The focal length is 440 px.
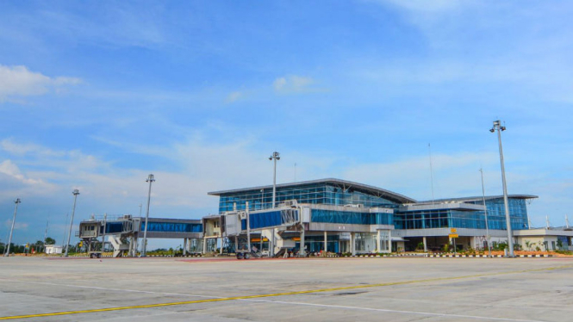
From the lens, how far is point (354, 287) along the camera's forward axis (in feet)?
59.5

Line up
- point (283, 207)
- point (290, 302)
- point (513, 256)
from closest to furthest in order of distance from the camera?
1. point (290, 302)
2. point (513, 256)
3. point (283, 207)

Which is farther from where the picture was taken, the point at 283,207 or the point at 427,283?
the point at 283,207

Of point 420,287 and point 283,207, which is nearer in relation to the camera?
point 420,287

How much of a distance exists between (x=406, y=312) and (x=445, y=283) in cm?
926

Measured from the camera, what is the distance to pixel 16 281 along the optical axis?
21.5 m

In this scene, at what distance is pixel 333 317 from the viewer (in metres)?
10.5

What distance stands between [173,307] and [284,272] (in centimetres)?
1765

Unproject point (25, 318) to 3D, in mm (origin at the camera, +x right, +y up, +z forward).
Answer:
(-6174, -3719, 10422)

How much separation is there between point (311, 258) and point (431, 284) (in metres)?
52.4

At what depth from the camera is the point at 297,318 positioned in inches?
406

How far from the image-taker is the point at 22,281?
22062 millimetres

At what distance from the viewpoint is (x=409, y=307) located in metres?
11.9

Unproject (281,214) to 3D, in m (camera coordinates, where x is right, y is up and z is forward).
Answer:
(-0.89, -9.26, 75.75)

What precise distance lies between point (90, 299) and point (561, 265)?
3583 centimetres

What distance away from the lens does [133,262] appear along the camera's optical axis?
53.8m

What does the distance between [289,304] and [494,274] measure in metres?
17.4

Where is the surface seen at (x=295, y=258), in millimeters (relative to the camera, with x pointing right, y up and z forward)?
(1386, -15729, 70875)

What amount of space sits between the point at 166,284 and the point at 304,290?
6888mm

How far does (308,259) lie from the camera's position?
6450 centimetres

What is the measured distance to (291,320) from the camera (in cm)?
1007

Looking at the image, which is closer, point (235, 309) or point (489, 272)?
point (235, 309)

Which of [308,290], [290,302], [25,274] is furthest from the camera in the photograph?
[25,274]
